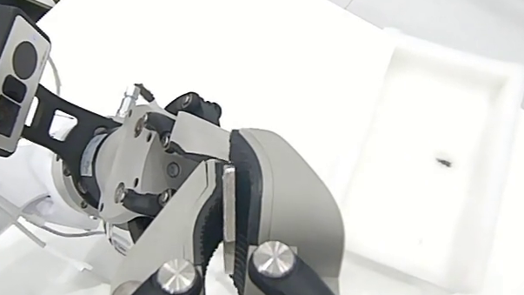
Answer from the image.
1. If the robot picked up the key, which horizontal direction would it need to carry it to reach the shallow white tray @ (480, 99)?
right
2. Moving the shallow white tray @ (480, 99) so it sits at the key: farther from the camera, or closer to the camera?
closer
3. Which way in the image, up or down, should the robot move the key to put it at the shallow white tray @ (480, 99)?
up
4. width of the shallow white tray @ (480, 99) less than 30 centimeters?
yep
